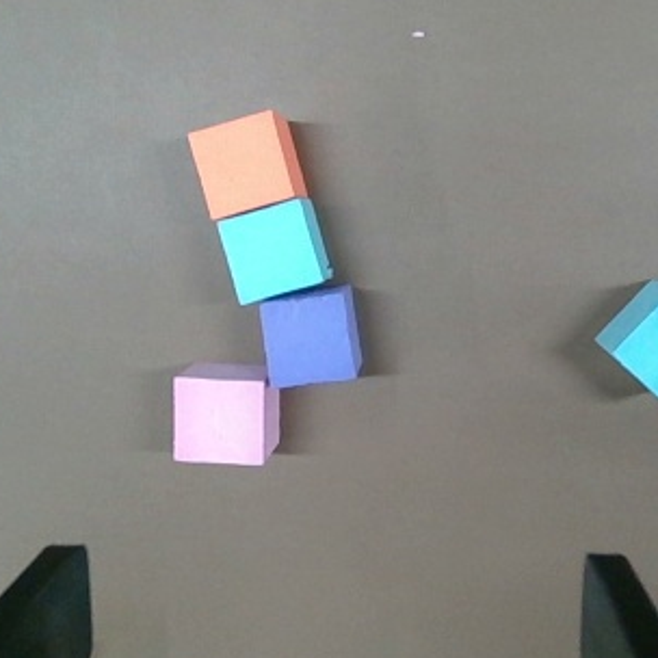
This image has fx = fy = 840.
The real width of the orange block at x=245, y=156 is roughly 6.5 cm.
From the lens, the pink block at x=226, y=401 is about 57.7 cm away.
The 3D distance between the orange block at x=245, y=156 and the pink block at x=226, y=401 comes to 16.7 cm.
